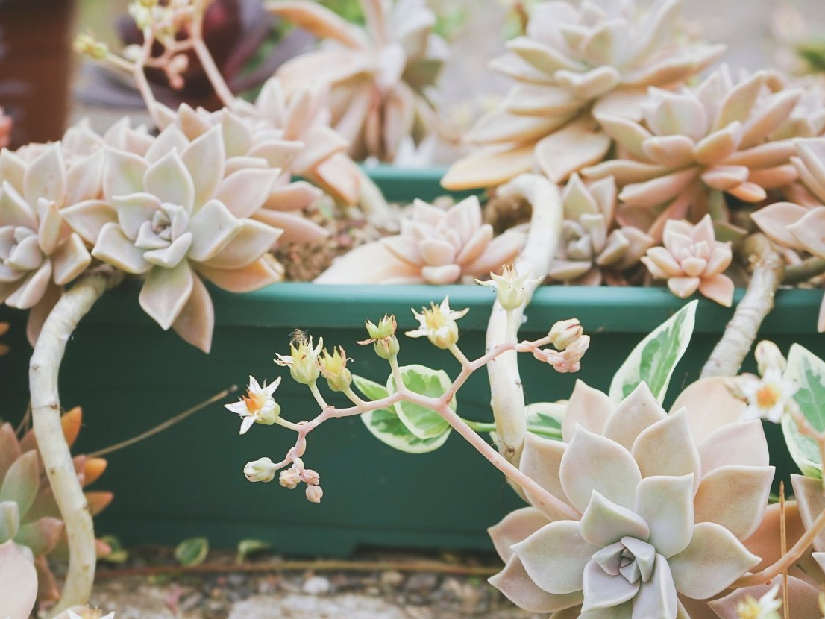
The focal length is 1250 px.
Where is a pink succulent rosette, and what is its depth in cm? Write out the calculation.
Location: (636, 507)
Edges: (495, 585), (763, 438)
Size in the image = √((763 − 495)² + (585 − 438)²) = 306 px
Physical size ≈ 11.8 cm
Depth = focal length × physical size / size in the image = 1250 × 11.8 / 306 = 48.2 cm
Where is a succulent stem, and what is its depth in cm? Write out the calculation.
Location: (57, 438)
Edges: (63, 294), (71, 605)
Size in the image = √((71 − 63)² + (605 − 294)²) = 311 px
Physical size ≈ 13.5 cm
Depth = focal length × physical size / size in the image = 1250 × 13.5 / 311 = 54.3 cm
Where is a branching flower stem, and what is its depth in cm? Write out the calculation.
Location: (447, 416)
Edges: (280, 418), (580, 514)
Size in the image = √((580 − 280)² + (514 − 418)²) = 315 px
Physical size ≈ 12.3 cm
Depth = focal length × physical size / size in the image = 1250 × 12.3 / 315 = 48.8 cm
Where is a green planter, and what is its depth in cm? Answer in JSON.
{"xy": [340, 450], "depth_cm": 63.8}
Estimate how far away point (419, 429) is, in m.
0.531
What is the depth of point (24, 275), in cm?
57.0
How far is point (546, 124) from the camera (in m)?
0.673
